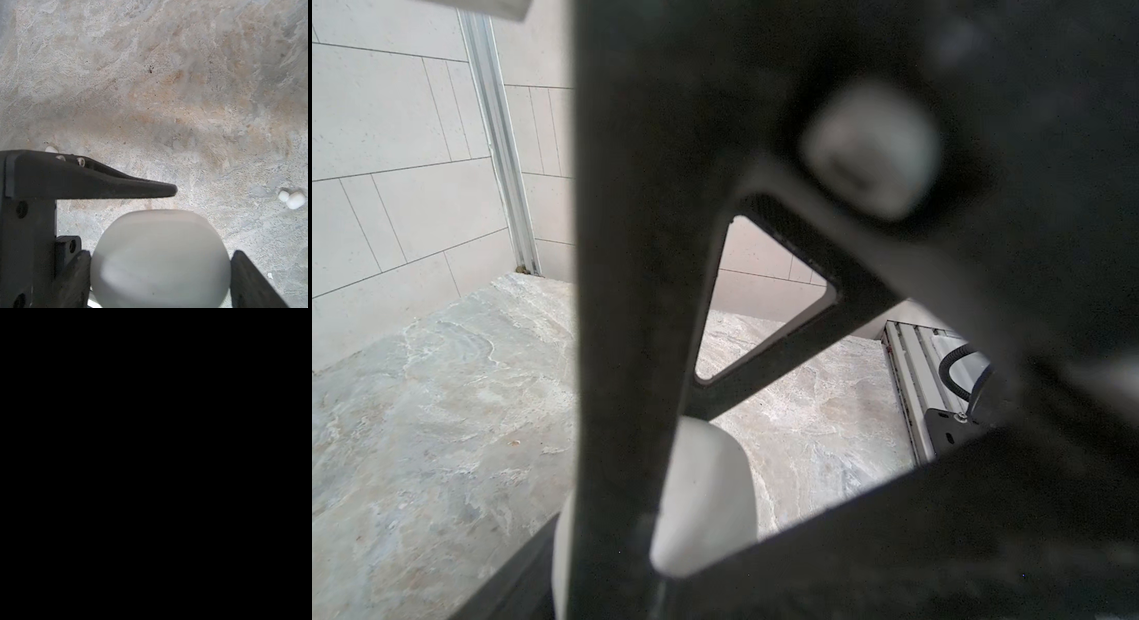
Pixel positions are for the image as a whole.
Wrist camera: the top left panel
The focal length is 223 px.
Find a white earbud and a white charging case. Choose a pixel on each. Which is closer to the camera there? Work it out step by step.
White earbud: pixel (291, 198), depth ≈ 26.3 cm
White charging case: pixel (160, 259), depth ≈ 7.8 cm
Comparison: 7.8 < 26.3
Answer: white charging case
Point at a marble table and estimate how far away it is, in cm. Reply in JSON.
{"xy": [193, 42], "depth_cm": 32.3}
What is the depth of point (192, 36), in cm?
32.4
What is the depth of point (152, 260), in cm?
7.8
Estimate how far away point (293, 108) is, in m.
0.279
